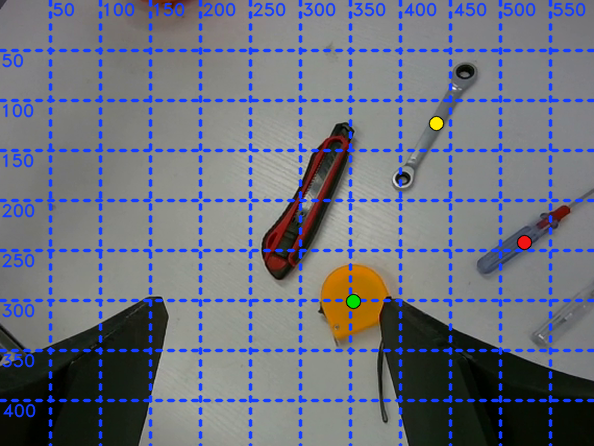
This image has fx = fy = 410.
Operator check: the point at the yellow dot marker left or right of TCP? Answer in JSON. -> {"estimate": "right"}
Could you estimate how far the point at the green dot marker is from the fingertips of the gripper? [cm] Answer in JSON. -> {"estimate_cm": 20.6}
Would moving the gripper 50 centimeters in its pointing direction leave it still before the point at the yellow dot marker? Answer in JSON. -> {"estimate": false}
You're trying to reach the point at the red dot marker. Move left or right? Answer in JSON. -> {"estimate": "right"}
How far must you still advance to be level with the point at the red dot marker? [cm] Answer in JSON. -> {"estimate_cm": 13.9}
